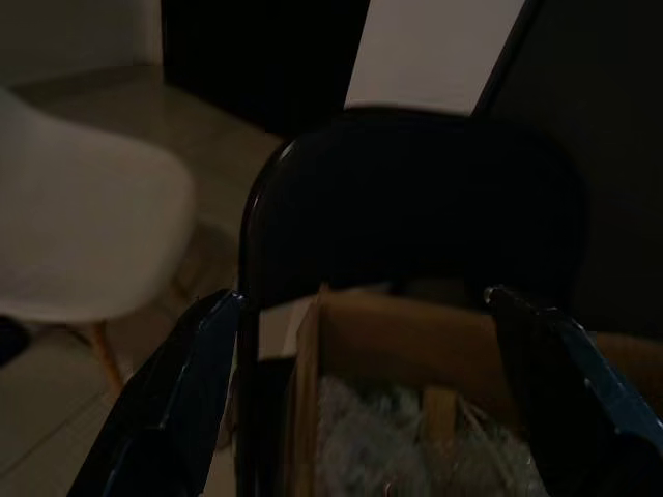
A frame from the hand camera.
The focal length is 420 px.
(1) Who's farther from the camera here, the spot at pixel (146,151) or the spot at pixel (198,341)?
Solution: spot at pixel (146,151)
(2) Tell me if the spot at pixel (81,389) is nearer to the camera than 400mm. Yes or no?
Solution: No
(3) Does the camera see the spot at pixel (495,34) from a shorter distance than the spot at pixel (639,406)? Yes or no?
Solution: No
